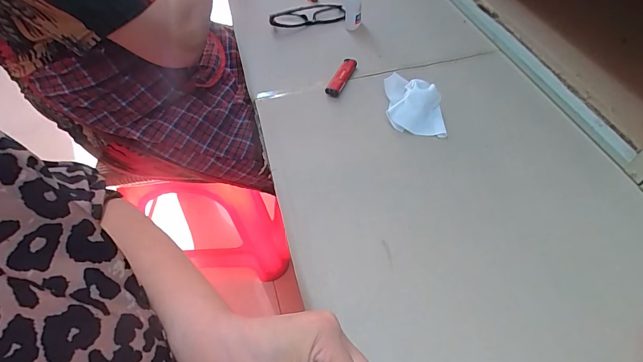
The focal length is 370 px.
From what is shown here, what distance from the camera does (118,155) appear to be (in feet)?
2.130

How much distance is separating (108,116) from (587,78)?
697mm

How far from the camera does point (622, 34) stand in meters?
0.622

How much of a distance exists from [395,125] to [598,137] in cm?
22.4

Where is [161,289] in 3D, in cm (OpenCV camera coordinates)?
(-10.5, 7.1, 24.0)

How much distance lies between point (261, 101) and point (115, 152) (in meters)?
0.329

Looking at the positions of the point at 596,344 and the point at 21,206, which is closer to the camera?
the point at 21,206

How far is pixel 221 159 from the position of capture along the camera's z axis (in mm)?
652

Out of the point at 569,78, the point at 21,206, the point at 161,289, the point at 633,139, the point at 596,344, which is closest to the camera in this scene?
the point at 21,206

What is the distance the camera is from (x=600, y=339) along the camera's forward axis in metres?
0.292

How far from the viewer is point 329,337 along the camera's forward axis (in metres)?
0.193

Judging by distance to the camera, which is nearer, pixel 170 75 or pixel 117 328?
pixel 117 328

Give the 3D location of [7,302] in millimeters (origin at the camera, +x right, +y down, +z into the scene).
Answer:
(-139, 54, 162)

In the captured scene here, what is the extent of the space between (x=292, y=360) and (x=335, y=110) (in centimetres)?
32.8

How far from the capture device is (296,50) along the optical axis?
594 mm

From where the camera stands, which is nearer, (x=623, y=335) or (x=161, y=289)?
(x=161, y=289)

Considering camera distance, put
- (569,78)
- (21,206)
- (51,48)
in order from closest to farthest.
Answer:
1. (21,206)
2. (569,78)
3. (51,48)

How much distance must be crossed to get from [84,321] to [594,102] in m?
0.536

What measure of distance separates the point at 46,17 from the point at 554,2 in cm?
77.5

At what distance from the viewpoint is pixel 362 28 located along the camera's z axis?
1.900 feet

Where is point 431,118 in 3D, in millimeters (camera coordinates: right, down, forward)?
(130, -74, 434)

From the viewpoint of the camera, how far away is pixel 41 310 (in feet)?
0.563

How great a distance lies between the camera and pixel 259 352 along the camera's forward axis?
18.9 centimetres
